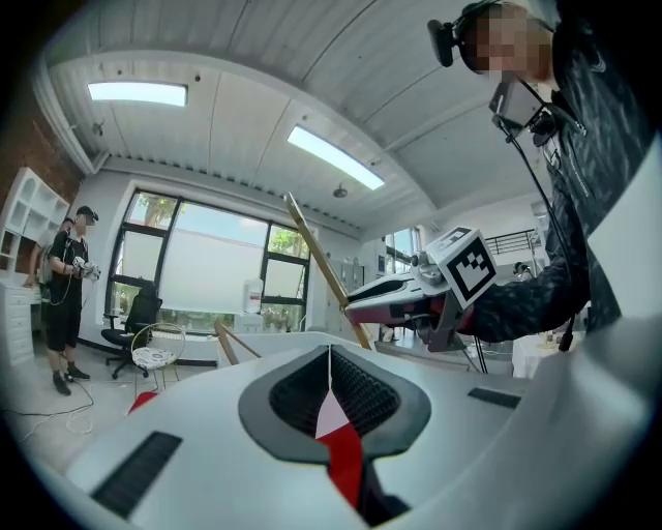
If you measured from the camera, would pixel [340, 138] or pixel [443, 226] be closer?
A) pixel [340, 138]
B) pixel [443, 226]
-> A)
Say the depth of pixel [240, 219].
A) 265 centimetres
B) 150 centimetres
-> A)
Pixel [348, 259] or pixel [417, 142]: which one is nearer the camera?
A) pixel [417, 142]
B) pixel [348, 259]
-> A)
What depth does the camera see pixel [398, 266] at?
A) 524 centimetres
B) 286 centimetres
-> A)
